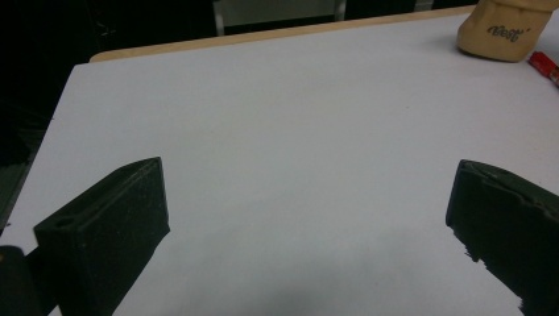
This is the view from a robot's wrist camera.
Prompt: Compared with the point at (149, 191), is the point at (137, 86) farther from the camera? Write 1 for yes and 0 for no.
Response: 1

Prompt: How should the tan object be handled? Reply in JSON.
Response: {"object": "tan object", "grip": "gentle, from the sides", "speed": "slow", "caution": "keep it upright in case it has contents"}

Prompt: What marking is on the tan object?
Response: It has dark, script-like lettering on its side.

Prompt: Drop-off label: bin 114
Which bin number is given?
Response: The bin number given is 114.

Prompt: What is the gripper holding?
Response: Nothing, the jaws are empty.

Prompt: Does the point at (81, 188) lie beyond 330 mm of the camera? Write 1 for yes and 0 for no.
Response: 0

